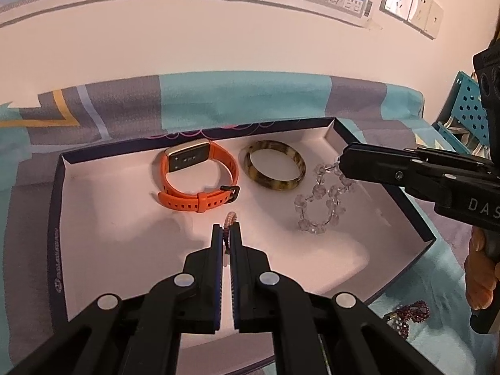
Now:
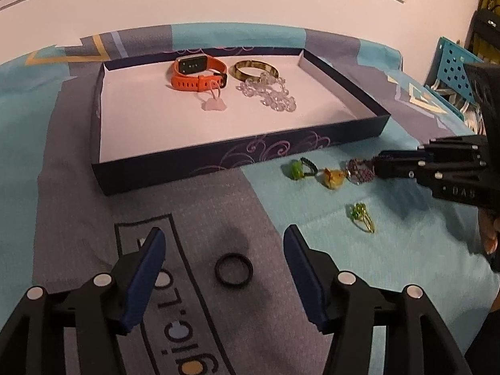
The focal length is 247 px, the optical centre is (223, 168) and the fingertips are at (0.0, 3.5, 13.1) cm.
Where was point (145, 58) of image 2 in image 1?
[121, 145]
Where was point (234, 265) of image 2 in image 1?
out of view
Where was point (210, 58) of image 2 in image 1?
[214, 146]
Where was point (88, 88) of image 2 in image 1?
[47, 185]
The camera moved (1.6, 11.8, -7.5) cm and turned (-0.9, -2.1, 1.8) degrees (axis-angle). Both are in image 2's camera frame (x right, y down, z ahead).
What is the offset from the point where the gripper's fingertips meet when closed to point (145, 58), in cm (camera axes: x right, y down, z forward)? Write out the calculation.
Match in image 1: (121, 145)
Lens distortion: too large to triangulate
Depth ~ 27.7 cm
Right of the camera ~ -9.8 cm
Down from the camera ~ -13.8 cm
Offset = (right, down, depth) - fingertips = (-9.8, -13.8, 27.7) - (0.0, 3.5, 13.1) = (-9.8, -17.3, 14.6) cm
If I closed now, would that point be between the fingertips? no
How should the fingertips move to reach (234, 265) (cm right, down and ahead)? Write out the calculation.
Match in image 1: out of view, so can't triangulate
Depth ~ 14.0 cm
Right of the camera ~ 0.6 cm
Down from the camera ~ 5.8 cm
Offset = (right, down, depth) - fingertips = (0.6, 5.8, 14.0) - (0.0, 3.5, 13.1) = (0.6, 2.3, 0.9) cm
If I closed now, would that point be between the fingertips? no
